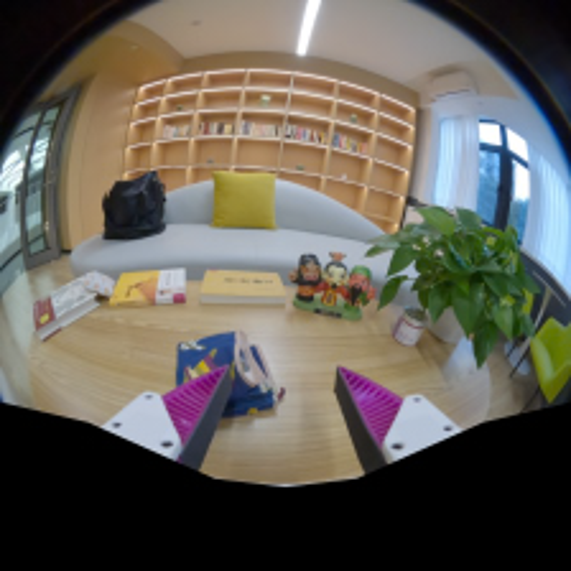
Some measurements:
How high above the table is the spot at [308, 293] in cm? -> 4 cm
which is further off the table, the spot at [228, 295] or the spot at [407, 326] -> the spot at [407, 326]
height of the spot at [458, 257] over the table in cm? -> 23 cm
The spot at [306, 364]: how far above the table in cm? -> 0 cm
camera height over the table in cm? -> 29 cm
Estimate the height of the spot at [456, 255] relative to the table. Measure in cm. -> 23 cm
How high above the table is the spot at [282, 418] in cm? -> 0 cm
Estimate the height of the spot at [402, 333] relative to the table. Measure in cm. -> 3 cm
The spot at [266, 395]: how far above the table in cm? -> 2 cm
